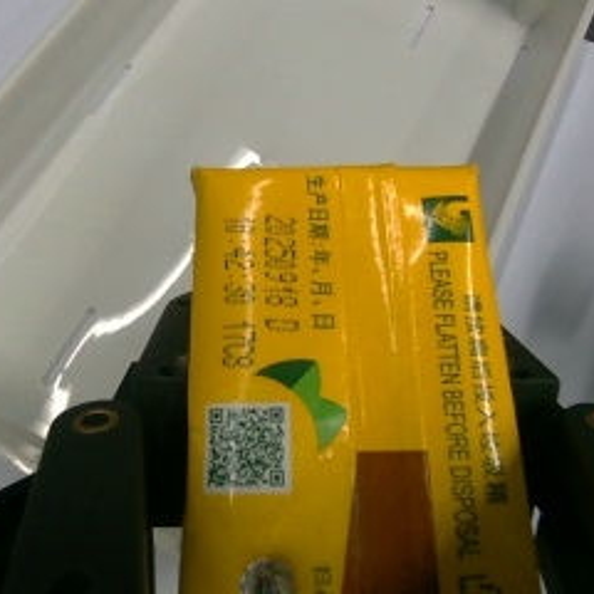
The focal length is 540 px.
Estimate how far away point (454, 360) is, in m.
0.073
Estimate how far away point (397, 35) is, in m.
0.284
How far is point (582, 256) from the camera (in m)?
0.248
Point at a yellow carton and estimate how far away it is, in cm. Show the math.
Location: (342, 360)
Endpoints: (189, 379), (508, 379)
Apparent size = 508 − 189 = 319 px
Actual size ≈ 4.3 cm
Distance = focal length × actual size / apparent size = 540 × 4.3 / 319 = 7.3 cm
